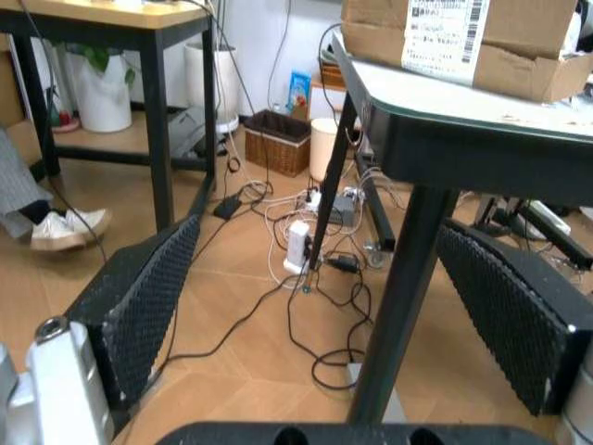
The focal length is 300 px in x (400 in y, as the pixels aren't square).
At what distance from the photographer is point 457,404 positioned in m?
0.96

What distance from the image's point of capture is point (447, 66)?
0.31 meters

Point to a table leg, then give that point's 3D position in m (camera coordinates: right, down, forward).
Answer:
[398,288], at (0.119, 0.056, 0.351)

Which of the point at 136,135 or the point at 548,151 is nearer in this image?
the point at 548,151

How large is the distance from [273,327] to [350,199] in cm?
81.6

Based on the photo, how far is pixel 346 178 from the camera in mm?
2055

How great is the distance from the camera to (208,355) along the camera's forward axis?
0.98 meters

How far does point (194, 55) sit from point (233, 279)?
142.0 cm

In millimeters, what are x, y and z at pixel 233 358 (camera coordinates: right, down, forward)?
(-210, 331, 985)

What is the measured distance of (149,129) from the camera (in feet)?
2.91

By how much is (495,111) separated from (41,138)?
6.577 ft

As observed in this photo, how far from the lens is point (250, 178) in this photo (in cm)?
191.8

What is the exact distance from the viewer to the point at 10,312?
100.2 centimetres

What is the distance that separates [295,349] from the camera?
1038mm

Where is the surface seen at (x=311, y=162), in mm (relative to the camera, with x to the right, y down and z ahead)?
(99, -305, 1982)

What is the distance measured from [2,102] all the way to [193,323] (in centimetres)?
205.8

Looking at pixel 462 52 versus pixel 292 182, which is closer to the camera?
pixel 462 52

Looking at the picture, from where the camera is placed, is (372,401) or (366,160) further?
(366,160)
